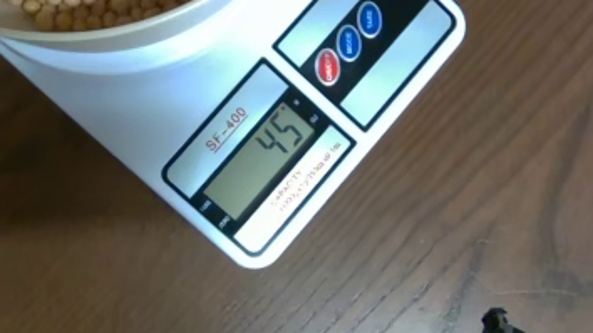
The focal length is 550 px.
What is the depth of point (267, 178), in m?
0.237
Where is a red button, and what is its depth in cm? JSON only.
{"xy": [325, 59], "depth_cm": 24.1}
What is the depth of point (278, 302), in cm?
24.7
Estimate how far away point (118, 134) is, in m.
0.234
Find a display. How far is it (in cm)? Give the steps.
Location: (280, 138)
Opposite edges: (219, 204), (300, 117)
Span in pixels = sqrt((300 - 219)^2 + (204 - 117)^2) = 119 px
Real span: about 5.2 cm
Distance = focal length * real span / span in pixels = 550 * 5.2 / 119 = 24.0 cm
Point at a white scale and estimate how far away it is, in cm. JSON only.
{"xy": [243, 128], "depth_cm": 23.7}
